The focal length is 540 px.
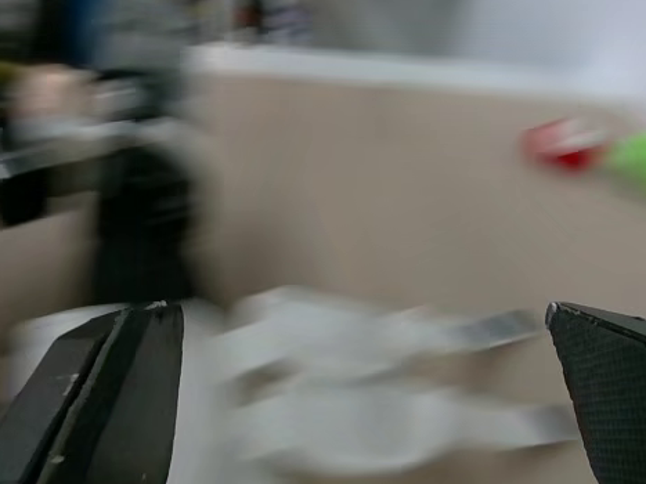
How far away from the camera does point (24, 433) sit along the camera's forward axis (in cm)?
5.8

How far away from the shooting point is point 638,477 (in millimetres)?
73

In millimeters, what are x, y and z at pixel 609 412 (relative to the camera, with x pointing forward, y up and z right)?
(81, -26, 44)

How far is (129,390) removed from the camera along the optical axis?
0.069m

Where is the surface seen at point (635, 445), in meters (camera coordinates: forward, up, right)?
(0.074, -0.028, 0.044)

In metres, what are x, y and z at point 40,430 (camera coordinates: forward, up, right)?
(0.058, -0.021, -0.031)

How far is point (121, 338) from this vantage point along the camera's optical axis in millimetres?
75

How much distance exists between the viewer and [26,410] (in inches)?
2.39

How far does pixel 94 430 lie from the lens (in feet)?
0.196

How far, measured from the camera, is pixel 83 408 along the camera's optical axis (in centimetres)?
6.2

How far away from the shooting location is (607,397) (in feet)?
0.269

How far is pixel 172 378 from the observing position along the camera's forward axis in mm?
92
